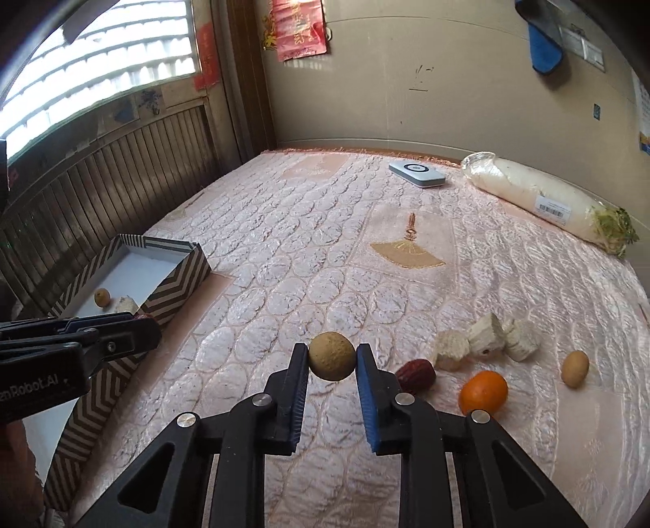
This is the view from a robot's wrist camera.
Query: Using depth, how far is the spot at (462,257) from the spot at (294,467), in mm? Number only.
Result: 232
Query: Could you check if the spot at (382,222) is closer to the camera than 200 millimetres? Yes or no?
Result: no
Query: Give me the depth of the spot at (287,204). Report lengths in mm. Number only.
Result: 334
Query: How far away does the spot at (287,269) sit from the point where this was shot, in mm? Number only.
Result: 235
Query: Figure out whether the spot at (197,152) or the spot at (294,467) is nearer the camera.
Result: spot at (294,467)
